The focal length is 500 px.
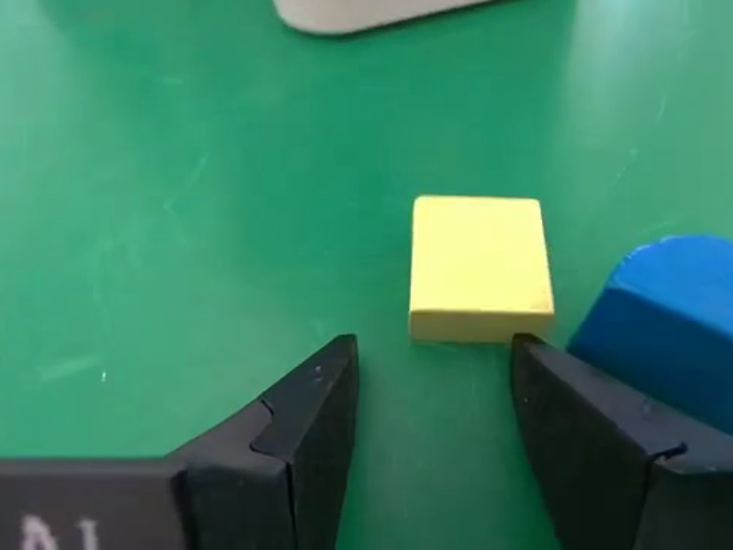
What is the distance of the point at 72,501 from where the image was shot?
0.04 metres

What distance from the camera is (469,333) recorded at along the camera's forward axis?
0.10m

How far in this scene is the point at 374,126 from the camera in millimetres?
143

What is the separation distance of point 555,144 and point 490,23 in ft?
0.19

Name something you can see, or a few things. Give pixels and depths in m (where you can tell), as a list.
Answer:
- upright blue cylinder (713, 330)
- yellow block (480, 263): 0.100 m

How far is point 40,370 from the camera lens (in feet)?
0.35

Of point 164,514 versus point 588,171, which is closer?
point 164,514

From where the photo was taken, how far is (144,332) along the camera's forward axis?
4.38 inches

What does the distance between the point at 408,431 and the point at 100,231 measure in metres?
0.09

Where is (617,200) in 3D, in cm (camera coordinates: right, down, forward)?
(6.4, -1.9, 12.3)

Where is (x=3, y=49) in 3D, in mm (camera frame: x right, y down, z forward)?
(-126, -78, 176)

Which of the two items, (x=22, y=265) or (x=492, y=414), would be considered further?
(x=22, y=265)

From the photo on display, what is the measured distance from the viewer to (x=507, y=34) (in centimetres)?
16.6

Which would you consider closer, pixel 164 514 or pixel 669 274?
pixel 164 514

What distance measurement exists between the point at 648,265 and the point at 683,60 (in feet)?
0.37

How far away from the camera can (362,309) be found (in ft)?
0.36

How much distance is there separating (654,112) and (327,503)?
13.9cm

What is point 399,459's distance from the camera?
0.09 metres
